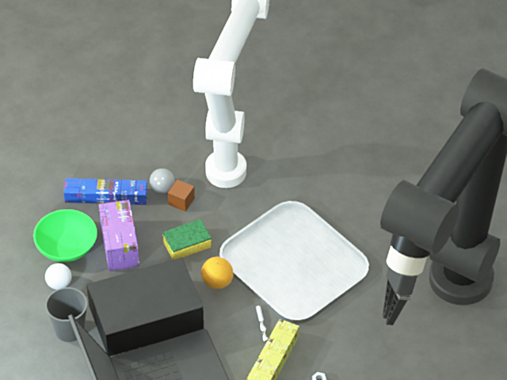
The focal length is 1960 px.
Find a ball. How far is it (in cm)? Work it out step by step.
Location: (162, 180)
Edge pixels: (150, 180), (173, 180)
Size in the image = 173 − 150 = 23 px
Real size ≈ 5.4 cm
Distance from the camera = focal length × real size / size in the image = 1960 × 5.4 / 23 = 460.2 cm
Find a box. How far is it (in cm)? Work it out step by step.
Location: (145, 306)
Edge pixels: (95, 321), (196, 291)
Size in the image = √((196 − 95)² + (321 − 291)²) = 105 px
Real size ≈ 22.4 cm
Distance from the camera = focal length × real size / size in the image = 1960 × 22.4 / 105 = 418.1 cm
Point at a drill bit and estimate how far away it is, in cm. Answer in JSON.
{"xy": [261, 321], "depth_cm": 421.8}
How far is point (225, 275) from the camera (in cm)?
424.7
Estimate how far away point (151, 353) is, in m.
4.165
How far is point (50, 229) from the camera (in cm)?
437.8
